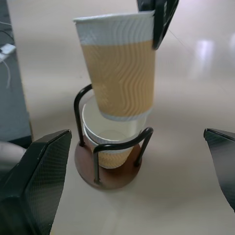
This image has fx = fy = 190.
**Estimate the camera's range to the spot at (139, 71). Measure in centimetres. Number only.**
16.3

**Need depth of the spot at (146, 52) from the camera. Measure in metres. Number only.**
0.155

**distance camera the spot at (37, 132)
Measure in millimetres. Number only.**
324

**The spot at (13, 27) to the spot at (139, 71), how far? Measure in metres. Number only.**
0.467

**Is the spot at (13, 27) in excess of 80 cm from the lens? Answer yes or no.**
No.

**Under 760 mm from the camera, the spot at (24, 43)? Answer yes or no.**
Yes.

